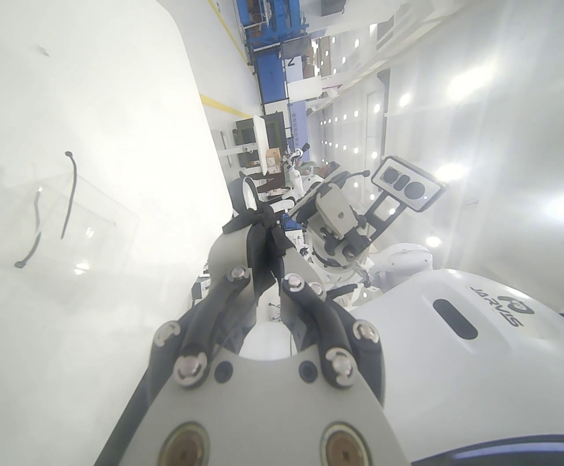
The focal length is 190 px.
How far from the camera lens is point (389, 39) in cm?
430.9

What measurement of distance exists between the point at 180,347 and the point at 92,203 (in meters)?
0.291

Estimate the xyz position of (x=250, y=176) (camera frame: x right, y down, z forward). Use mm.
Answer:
(-337, -895, 3182)

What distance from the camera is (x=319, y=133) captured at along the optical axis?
6490 mm

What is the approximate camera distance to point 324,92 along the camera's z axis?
240.07 inches

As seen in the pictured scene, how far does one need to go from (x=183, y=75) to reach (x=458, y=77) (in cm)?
508.9

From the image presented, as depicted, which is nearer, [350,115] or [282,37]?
[282,37]

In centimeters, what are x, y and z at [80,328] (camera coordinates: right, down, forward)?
(-22.2, 11.2, 22.8)

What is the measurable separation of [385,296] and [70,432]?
50.4cm

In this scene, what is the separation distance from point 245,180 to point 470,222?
4084mm

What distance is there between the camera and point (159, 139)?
1.369 feet

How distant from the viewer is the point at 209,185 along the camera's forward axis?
0.631 m

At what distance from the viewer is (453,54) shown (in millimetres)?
3456

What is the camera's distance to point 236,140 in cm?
314.7

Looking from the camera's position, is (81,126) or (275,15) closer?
(81,126)

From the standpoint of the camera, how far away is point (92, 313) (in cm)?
24.4

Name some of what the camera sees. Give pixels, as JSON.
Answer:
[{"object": "zip tie", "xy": [254, 217]}, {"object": "clear tray", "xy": [111, 216]}]

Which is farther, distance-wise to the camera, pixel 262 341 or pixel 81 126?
pixel 262 341
